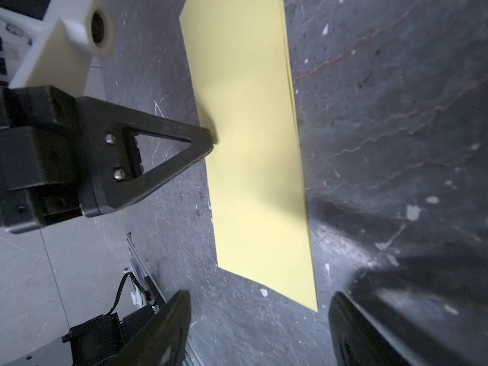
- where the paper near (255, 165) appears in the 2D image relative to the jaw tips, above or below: above
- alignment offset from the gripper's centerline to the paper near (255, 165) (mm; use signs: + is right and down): [-2, -38]
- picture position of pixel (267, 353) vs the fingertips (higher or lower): lower
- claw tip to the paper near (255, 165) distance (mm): 72
